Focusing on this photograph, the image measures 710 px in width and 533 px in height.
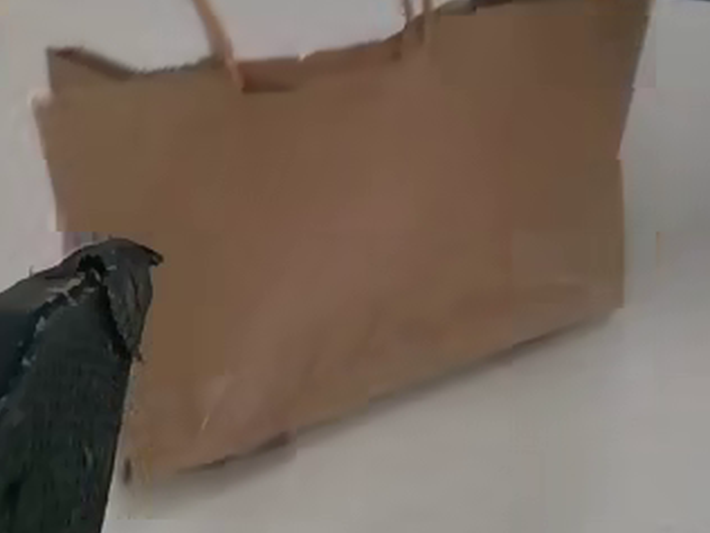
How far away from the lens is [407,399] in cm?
32.8

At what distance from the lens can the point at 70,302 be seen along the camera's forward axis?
81 mm

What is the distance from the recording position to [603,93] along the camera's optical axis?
306mm

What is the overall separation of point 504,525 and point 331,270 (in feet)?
0.327

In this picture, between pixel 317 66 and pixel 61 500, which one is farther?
pixel 317 66

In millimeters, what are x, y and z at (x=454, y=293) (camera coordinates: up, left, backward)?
(-9, -36, -316)

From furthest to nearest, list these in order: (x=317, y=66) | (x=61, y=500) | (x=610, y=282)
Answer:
(x=610, y=282), (x=317, y=66), (x=61, y=500)

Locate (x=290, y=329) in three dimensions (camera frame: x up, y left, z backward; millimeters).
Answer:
(-21, 21, -295)

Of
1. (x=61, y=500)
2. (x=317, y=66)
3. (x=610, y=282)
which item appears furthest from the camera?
(x=610, y=282)

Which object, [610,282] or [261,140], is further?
[610,282]

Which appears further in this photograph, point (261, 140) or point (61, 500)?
point (261, 140)

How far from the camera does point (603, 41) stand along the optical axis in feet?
0.977

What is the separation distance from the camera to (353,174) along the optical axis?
0.934 feet

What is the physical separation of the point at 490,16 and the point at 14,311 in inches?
9.18

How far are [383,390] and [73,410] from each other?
24.2 cm

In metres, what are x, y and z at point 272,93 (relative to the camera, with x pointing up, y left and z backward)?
(0.052, 0.025, -0.266)

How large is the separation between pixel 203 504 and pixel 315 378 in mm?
55

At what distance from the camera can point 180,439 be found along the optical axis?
0.957 ft

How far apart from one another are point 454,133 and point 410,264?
4.7 centimetres

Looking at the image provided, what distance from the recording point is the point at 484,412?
322 millimetres

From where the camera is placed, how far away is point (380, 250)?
0.298 m

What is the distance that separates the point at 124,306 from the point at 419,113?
0.203 meters

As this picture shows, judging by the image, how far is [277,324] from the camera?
293 mm
